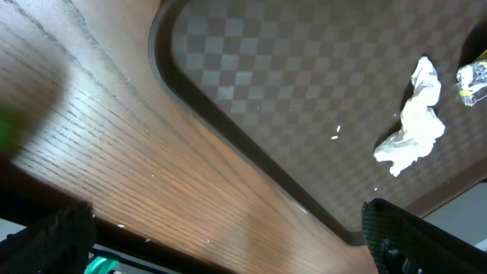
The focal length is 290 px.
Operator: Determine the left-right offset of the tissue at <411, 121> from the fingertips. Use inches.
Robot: right 6.9 inches
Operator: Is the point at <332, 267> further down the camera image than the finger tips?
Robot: yes
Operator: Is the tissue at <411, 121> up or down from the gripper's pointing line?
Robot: down
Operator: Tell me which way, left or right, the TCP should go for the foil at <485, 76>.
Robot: right
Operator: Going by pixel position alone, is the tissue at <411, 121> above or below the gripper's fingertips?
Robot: above
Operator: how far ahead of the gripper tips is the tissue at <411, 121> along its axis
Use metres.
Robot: approx. 0.171 metres
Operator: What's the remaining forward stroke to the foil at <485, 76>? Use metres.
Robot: approx. 0.188 metres
